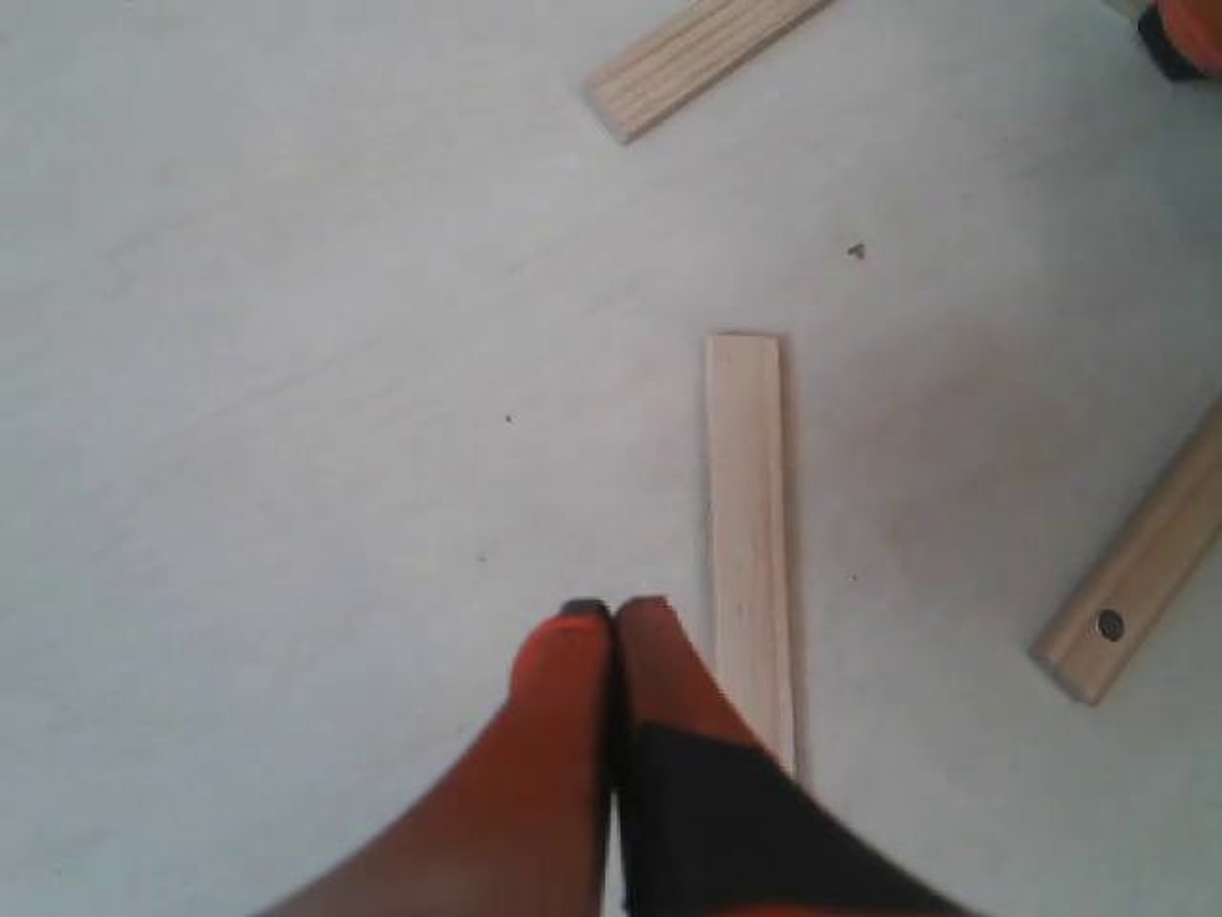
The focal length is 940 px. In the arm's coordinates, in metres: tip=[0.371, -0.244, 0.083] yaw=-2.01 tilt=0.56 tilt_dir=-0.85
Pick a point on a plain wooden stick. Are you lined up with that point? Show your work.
Plain wooden stick: at (739, 363)
Going straight down, the gripper lands at: (515, 621)
Error right in the picture: about 0.054 m
Error up in the picture: about 0.061 m
Picture right, in the arm's axes = (cos(yaw), sin(yaw)) = (cos(-2.01), sin(-2.01)) = (-0.425, -0.905)
Picture up, in the arm's axes = (-sin(yaw), cos(yaw)) = (0.905, -0.425)
Move = error right * picture right + error up * picture up = 0.054 * (-0.425, -0.905) + 0.061 * (0.905, -0.425) = (0.032, -0.075) m
Goal = tip + move = (0.371, -0.244) + (0.032, -0.075) = (0.403, -0.319) m
Length of the move = sqrt(0.032^2 + (-0.075)^2) = 0.082 m
Lined up (within 0.02 m)? 0.082 >= 0.02, so no
